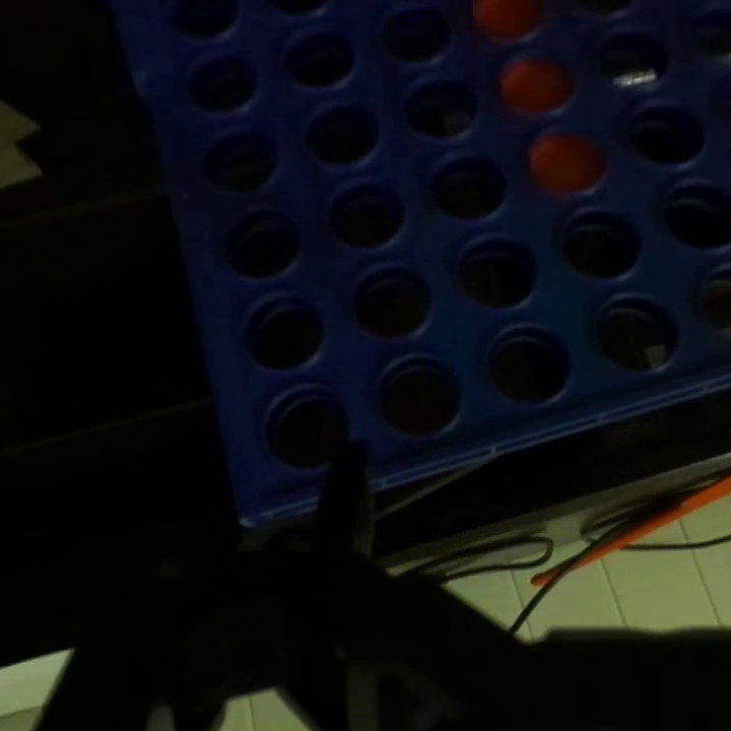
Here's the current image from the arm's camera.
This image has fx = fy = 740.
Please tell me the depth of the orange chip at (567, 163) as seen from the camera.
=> Approximately 25.3 cm.
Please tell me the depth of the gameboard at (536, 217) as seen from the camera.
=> Approximately 24.4 cm.
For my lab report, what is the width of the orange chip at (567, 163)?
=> The orange chip at (567, 163): about 2.5 cm.
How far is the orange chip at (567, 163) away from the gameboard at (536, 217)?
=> The distance is about 2.4 cm.
